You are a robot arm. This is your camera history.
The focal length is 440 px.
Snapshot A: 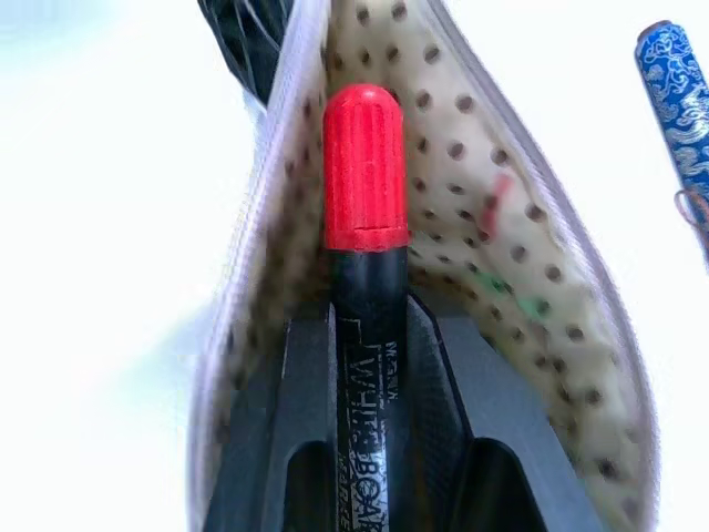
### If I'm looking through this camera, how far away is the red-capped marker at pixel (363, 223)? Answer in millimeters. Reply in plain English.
Depth: 87 mm.

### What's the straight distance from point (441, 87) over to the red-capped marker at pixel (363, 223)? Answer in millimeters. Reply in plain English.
roughly 35 mm

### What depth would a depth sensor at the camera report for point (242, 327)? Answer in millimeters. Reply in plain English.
94 mm from the camera.

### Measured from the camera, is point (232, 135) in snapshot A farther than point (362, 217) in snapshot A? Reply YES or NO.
YES

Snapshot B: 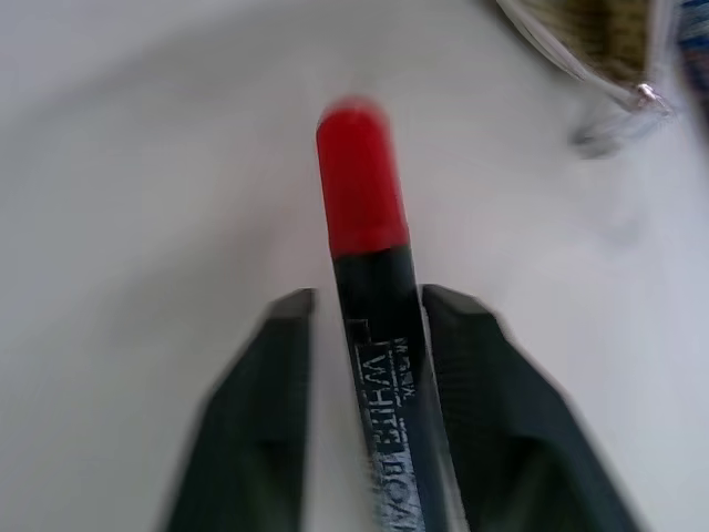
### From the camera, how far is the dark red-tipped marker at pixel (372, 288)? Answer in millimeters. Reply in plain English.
The depth is 90 mm.

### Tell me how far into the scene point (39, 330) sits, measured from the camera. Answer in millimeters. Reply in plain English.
89 mm.

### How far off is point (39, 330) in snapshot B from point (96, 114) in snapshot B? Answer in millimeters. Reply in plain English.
Estimated: 53 mm.

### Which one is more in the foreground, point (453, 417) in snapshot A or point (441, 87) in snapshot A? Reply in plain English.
Going with point (453, 417) in snapshot A.

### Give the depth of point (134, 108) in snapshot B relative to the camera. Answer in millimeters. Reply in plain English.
I'd say 109 mm.

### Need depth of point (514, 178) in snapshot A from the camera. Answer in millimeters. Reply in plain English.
Looks like 90 mm.

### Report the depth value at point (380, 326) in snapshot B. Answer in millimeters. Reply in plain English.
89 mm, roughly.

